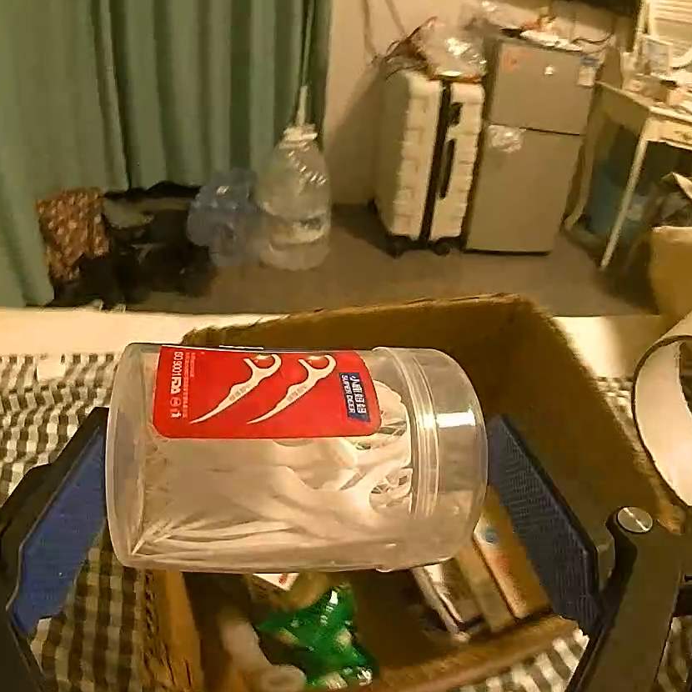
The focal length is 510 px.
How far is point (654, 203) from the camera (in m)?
1.507
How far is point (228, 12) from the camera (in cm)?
178.3
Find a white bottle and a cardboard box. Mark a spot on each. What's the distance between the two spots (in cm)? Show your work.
White bottle: pixel (295, 182), depth ~ 154.6 cm
Cardboard box: pixel (523, 369), depth ~ 35.8 cm
Gap in the image plane ~ 40.7 cm
Depth gap = 154.6 - 35.8 = 118.8 cm
Distance = sqrt(gap in the image plane**2 + depth gap**2) = sqrt(40.7**2 + 118.8**2) = 125.6 cm
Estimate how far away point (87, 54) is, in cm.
171.1
